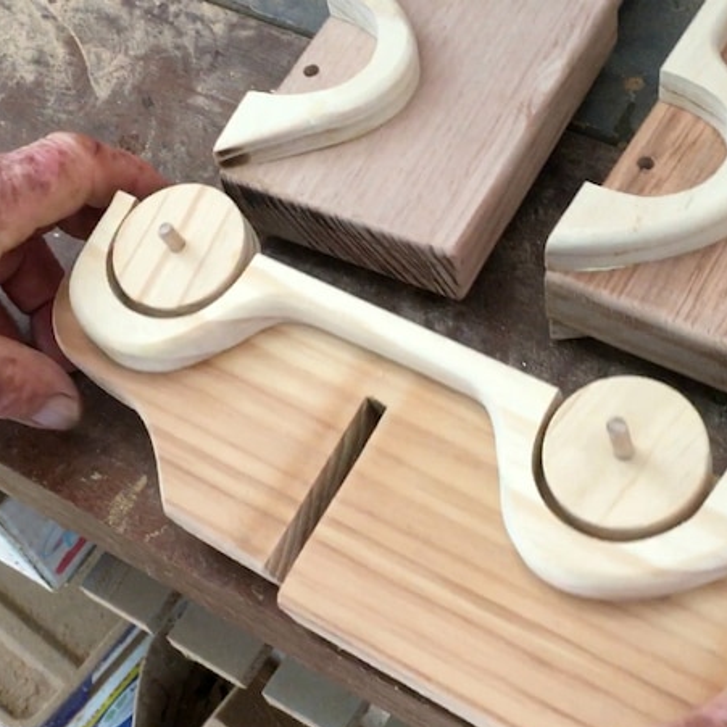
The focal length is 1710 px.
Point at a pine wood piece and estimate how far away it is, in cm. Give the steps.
Pixel: (440, 561)
Edge pixels: (54, 316), (711, 697)
Apparent size = sqrt((711 - 54)^2 + (697 - 316)^2) = 759 px
Actual size: about 25.5 cm
Depth = focal length * actual size / apparent size = 1710 * 25.5 / 759 = 57.5 cm
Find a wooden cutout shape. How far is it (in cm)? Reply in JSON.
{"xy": [450, 366], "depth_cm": 58.6}
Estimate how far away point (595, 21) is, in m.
0.665
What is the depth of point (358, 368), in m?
0.608
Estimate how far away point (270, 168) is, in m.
0.662
